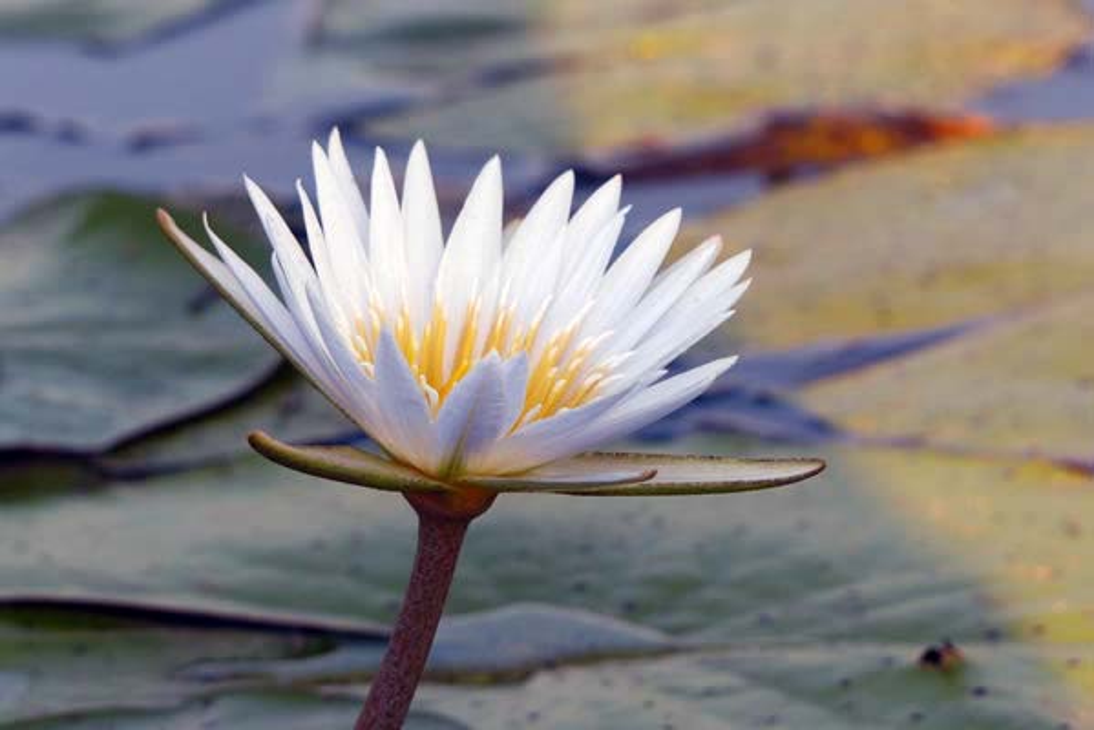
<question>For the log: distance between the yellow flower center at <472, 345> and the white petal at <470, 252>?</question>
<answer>1.7 centimeters</answer>
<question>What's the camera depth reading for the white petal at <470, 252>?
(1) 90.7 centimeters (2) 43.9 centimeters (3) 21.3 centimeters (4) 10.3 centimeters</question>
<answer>2</answer>
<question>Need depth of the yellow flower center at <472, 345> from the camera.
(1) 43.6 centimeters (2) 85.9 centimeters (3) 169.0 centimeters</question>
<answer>1</answer>
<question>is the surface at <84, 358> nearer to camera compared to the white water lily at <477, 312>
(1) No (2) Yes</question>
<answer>1</answer>
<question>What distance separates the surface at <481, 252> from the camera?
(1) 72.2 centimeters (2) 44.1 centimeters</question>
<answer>2</answer>
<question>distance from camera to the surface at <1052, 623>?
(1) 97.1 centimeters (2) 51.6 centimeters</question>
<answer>2</answer>
